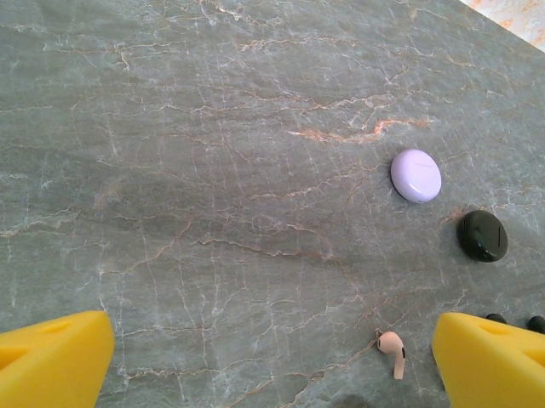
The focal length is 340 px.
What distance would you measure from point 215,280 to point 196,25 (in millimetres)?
202

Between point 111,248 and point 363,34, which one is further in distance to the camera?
point 363,34

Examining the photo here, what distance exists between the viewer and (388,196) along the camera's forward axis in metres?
0.293

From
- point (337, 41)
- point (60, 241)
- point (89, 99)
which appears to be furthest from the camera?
point (337, 41)

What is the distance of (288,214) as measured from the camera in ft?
0.809

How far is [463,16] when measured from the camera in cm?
46.2

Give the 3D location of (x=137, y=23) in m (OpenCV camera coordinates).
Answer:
(-0.097, -0.135, 0.246)

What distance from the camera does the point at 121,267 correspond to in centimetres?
19.1

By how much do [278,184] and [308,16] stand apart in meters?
0.189

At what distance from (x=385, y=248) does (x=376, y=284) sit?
0.032 m

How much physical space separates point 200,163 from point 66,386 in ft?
0.566

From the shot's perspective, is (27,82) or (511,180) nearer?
(27,82)

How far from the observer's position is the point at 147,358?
182 millimetres

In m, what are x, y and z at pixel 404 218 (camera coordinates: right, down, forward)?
(0.119, 0.012, 0.293)

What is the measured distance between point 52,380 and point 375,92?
338 millimetres

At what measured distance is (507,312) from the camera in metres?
0.309

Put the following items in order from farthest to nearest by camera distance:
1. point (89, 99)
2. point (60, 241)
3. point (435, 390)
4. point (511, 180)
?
point (511, 180)
point (435, 390)
point (89, 99)
point (60, 241)

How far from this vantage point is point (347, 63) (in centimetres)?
32.8

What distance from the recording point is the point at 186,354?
191mm

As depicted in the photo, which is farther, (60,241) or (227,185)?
(227,185)

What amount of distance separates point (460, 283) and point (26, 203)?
1.090 ft

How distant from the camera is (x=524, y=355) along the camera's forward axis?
67mm

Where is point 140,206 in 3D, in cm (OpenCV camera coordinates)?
(-7.9, 0.1, 20.6)
